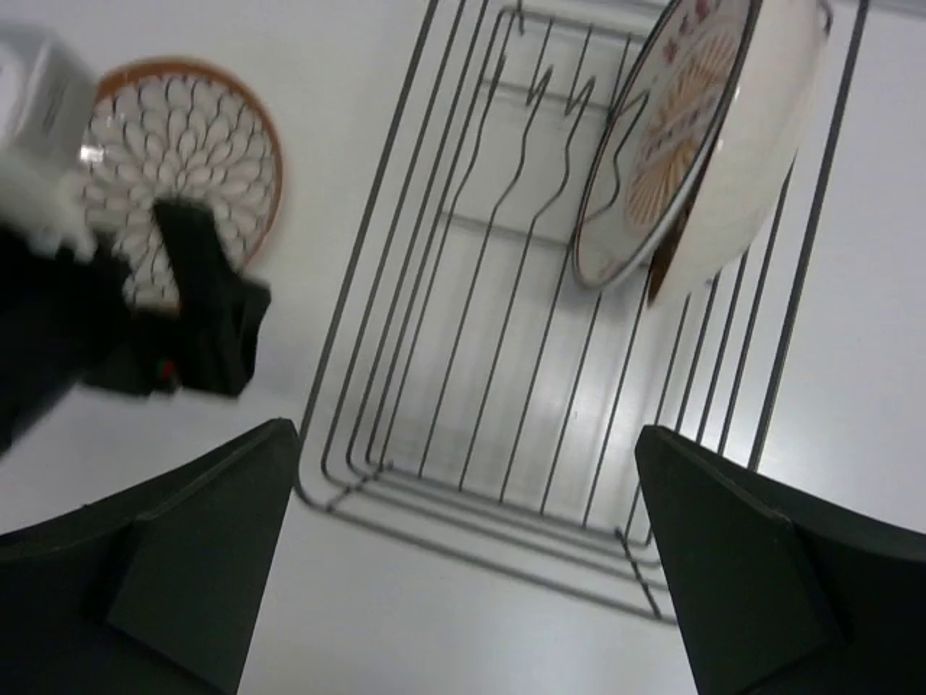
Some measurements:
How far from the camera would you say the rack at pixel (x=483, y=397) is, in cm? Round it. Roughly 42 cm.
